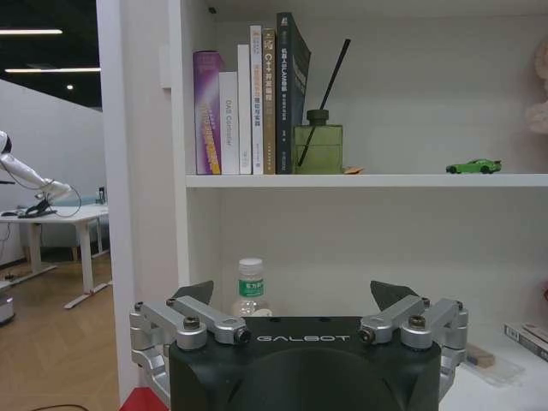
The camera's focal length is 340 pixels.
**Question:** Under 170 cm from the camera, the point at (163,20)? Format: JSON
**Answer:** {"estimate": true}

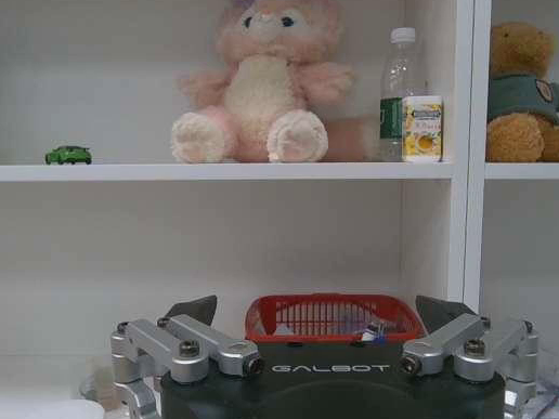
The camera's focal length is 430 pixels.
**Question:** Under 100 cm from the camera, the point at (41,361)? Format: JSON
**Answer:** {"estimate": true}

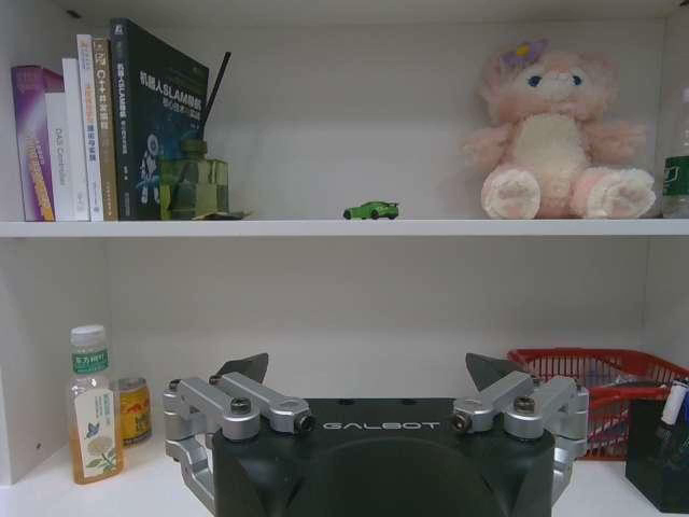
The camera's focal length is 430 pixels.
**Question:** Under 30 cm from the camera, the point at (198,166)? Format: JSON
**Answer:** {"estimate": false}

